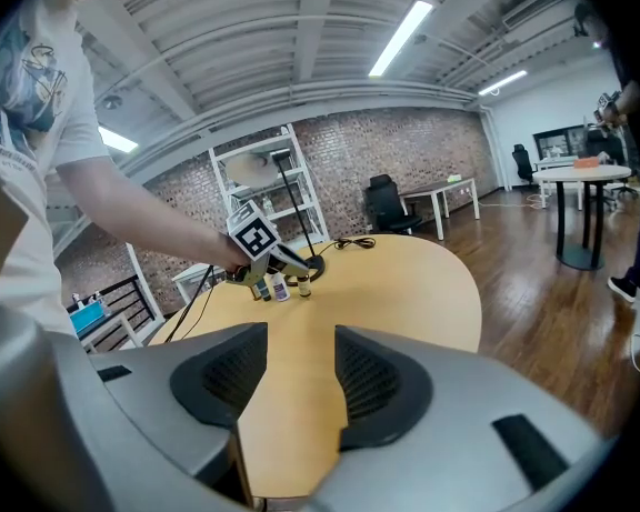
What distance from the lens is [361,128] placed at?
238.8cm

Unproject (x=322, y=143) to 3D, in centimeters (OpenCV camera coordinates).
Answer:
(7.2, -177.4, 232.9)

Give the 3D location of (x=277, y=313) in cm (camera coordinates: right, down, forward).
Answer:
(-10.5, 14.6, 40.4)

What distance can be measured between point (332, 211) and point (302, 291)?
7.569 feet

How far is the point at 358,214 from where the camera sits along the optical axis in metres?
2.677

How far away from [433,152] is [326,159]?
236.6 centimetres

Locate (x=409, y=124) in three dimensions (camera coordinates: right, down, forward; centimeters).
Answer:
(181.4, -249.9, 253.4)

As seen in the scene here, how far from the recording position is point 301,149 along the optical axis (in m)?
2.286

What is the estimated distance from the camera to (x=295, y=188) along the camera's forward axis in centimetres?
238.3

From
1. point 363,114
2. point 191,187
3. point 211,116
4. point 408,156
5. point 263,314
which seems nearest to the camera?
point 263,314

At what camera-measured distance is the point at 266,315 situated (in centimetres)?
40.6

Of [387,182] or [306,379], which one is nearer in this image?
[306,379]

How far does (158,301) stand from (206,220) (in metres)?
1.858

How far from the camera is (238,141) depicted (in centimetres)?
205.7

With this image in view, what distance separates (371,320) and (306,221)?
2.342 meters

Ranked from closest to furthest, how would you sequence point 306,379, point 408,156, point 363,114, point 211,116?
point 306,379
point 211,116
point 363,114
point 408,156

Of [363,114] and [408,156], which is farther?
[408,156]

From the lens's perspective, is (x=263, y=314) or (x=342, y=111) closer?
(x=263, y=314)

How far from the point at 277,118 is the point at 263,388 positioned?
3.041m

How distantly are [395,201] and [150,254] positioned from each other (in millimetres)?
4122

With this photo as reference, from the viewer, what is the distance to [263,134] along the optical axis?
211.8 centimetres

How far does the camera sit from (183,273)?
1.710 meters

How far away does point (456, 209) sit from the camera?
313.1cm
